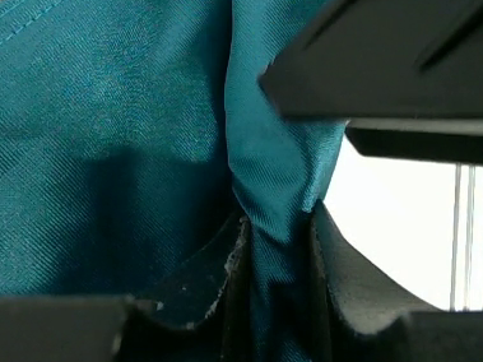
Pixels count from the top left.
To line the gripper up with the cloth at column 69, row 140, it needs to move 4.5 centimeters to the left.
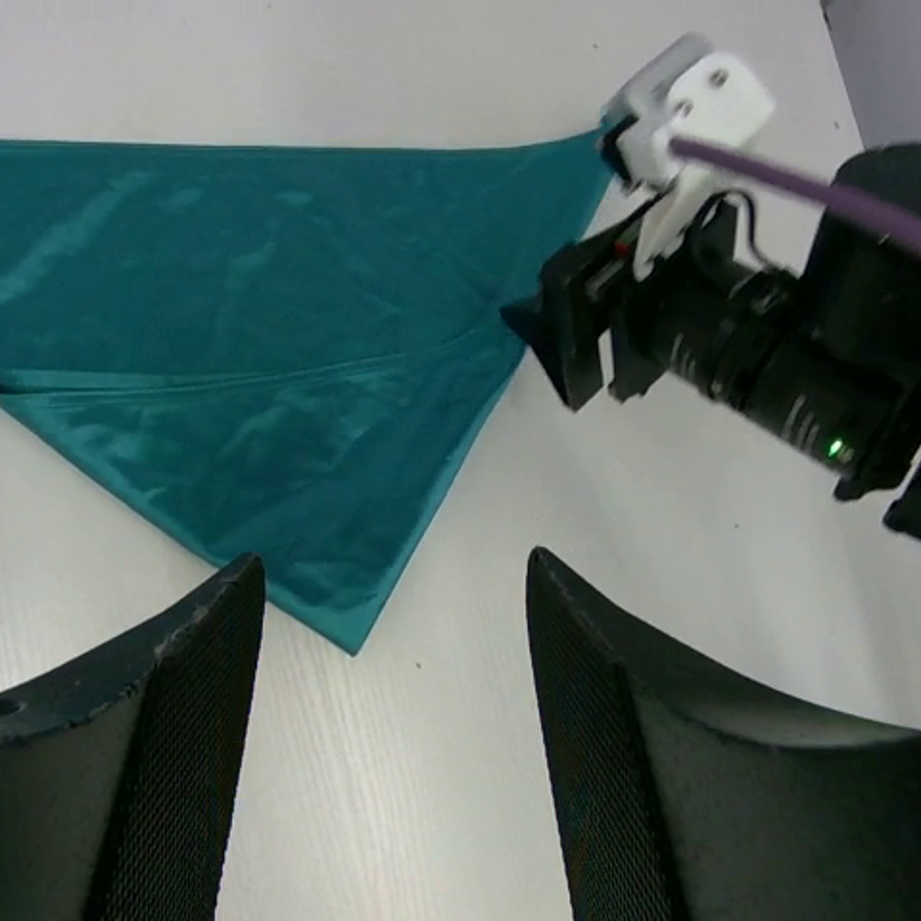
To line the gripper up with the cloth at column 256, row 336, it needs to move 8.0 centimeters to the left.
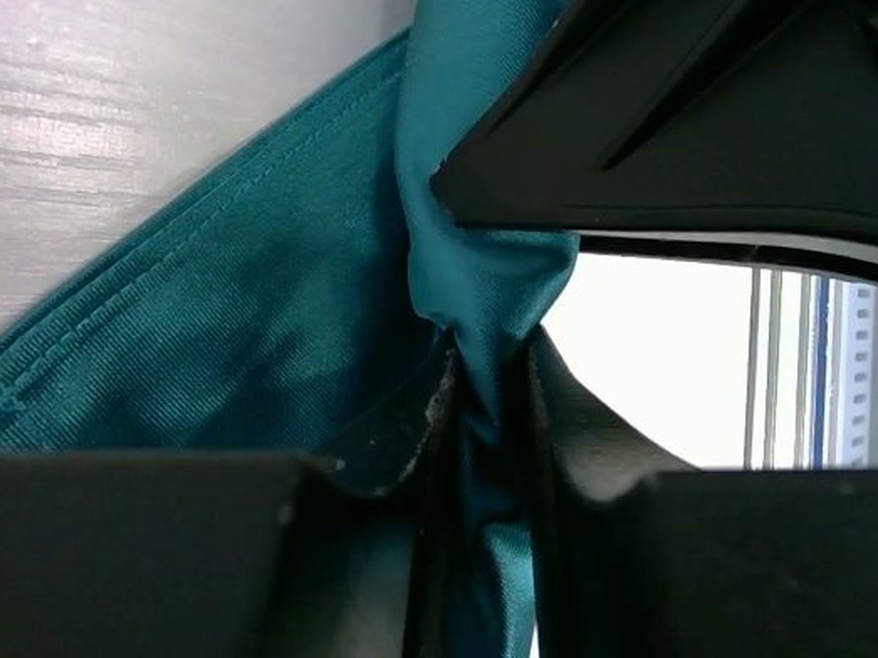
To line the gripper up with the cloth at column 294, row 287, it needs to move 3.8 centimeters to the left.
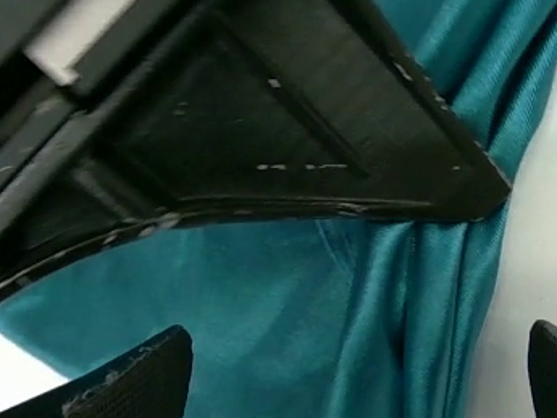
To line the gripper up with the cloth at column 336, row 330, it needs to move 0.6 centimeters to the left.
